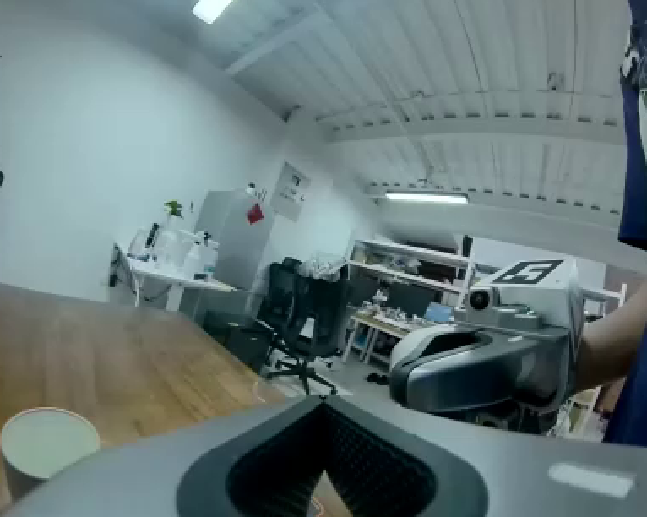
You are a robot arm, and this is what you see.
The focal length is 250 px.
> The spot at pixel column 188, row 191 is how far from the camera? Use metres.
2.28 m
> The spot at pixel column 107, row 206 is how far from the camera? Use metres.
1.76 m
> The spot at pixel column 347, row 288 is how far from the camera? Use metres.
2.04 m
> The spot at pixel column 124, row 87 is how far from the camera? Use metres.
1.65 m
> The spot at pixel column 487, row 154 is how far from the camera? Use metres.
2.68 m
